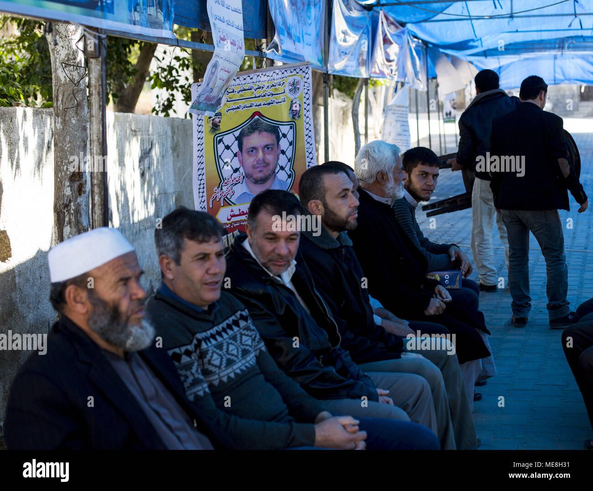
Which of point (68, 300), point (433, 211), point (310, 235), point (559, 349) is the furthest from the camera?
point (433, 211)

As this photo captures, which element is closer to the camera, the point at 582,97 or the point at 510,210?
the point at 510,210

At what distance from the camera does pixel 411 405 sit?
3.41 metres

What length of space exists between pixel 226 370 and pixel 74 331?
691 mm

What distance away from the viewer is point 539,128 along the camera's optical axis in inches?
243

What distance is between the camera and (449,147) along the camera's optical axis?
27188 mm

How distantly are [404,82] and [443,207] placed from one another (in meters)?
4.49

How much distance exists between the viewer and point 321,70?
20.8ft

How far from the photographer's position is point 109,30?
119 inches

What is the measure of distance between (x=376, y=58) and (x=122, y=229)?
4.61 meters

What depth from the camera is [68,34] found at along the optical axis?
12.4 ft

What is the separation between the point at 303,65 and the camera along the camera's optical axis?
4797mm

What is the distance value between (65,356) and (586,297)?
6.16 metres

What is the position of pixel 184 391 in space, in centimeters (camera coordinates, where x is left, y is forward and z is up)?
(39, 245, -51)

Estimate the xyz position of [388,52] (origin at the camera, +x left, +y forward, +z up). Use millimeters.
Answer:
(-1299, 9867, 2707)

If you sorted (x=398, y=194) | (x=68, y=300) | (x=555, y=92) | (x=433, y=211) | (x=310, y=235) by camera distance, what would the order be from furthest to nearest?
(x=555, y=92) → (x=433, y=211) → (x=398, y=194) → (x=310, y=235) → (x=68, y=300)

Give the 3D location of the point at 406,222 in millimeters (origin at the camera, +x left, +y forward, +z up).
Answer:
(-768, 4891, 159)

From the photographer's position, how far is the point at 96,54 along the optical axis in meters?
2.95

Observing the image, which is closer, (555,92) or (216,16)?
(216,16)

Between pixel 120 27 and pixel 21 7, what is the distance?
68 centimetres

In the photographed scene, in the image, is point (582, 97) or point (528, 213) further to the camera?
point (582, 97)

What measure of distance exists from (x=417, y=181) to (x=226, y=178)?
4.96 ft

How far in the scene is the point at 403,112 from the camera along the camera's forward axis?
11.9 m
